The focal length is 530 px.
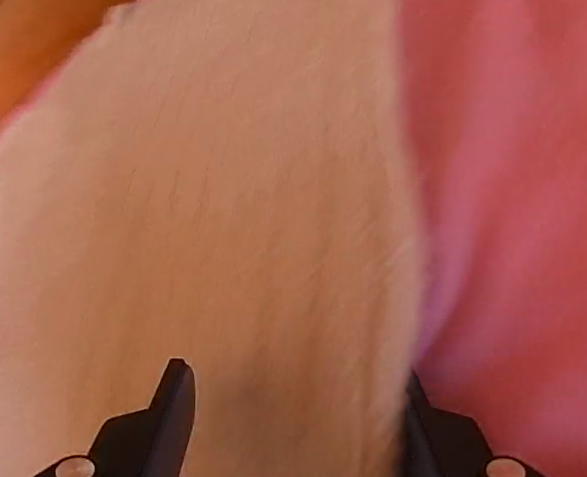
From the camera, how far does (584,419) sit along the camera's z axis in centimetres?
9.9

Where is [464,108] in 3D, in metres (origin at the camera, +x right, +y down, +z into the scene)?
(0.057, -0.043, 0.166)

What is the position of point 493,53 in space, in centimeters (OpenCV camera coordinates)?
(7.3, -6.7, 17.3)

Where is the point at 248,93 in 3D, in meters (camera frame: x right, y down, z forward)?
(-0.020, -0.065, 0.228)

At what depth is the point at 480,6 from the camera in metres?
0.191

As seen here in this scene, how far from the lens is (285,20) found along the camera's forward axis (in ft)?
0.812

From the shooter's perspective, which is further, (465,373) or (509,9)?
(509,9)

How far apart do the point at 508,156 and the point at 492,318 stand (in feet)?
0.172

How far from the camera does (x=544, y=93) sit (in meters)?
0.155

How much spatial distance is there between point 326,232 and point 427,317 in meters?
0.046

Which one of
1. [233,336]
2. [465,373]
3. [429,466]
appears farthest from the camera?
[233,336]

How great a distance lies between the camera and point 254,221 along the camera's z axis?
0.598 feet

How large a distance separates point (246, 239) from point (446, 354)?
80 mm

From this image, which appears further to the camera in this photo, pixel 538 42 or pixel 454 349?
pixel 538 42

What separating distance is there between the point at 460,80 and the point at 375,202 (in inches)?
2.25

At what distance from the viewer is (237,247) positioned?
17.9cm

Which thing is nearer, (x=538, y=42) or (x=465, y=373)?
(x=465, y=373)

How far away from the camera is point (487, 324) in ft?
0.418

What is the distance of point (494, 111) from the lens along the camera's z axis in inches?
6.30

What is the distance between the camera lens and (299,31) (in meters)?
0.236

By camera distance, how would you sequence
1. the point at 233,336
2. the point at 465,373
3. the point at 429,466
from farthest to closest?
the point at 233,336
the point at 465,373
the point at 429,466

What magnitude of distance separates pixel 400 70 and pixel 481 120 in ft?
0.151
